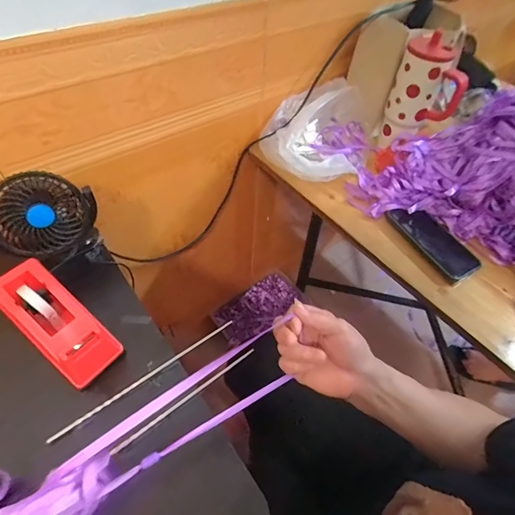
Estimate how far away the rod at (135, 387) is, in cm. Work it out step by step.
Opposite edges: (46, 444), (232, 321)
Physical size ~ 26.2 cm
Size in pixels = sqrt((232 - 46)**2 + (444 - 321)**2) = 223 px
Focal length ~ 350 px
Distance = focal length * physical size / size in pixels = 350 * 26.2 / 223 = 41.1 cm
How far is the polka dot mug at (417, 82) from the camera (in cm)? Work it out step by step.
Opposite edges: (428, 33), (386, 147)
Physical size ~ 23.7 cm
Size in pixels = sqrt((428 - 386)**2 + (147 - 33)**2) = 121 px
Distance = focal length * physical size / size in pixels = 350 * 23.7 / 121 = 68.6 cm
